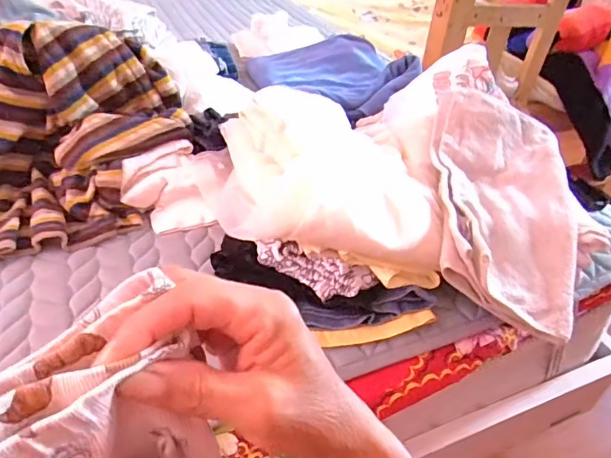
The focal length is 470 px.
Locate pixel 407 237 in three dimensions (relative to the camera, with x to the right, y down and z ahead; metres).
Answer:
(0.098, 0.008, 0.448)

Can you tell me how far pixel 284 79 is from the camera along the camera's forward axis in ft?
2.865

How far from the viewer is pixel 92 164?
1.825 feet

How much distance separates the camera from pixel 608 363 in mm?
724

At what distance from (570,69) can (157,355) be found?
52.79 inches

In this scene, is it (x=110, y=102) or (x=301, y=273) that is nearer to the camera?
(x=301, y=273)

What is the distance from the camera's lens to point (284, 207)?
0.420 metres

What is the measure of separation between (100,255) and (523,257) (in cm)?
45.9

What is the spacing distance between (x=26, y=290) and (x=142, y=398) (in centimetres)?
35.0

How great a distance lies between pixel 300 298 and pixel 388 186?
157 millimetres

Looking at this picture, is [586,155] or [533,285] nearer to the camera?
[533,285]

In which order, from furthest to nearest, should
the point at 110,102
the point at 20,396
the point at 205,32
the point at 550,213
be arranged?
the point at 205,32
the point at 110,102
the point at 550,213
the point at 20,396

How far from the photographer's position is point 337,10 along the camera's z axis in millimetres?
1773

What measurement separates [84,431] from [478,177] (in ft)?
1.723

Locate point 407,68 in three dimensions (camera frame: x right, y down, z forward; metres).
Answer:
(0.177, -0.278, 0.805)

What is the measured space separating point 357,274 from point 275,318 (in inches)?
10.41

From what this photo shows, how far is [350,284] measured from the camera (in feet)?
1.466

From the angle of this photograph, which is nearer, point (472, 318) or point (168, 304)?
point (168, 304)

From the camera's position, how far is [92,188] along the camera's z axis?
546 millimetres

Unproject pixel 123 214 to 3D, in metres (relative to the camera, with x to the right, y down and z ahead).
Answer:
(-0.217, -0.017, 0.554)

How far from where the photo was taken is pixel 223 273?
0.472 metres

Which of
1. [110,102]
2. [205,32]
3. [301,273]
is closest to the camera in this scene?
[301,273]

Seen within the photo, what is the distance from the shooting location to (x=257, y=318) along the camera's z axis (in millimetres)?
201
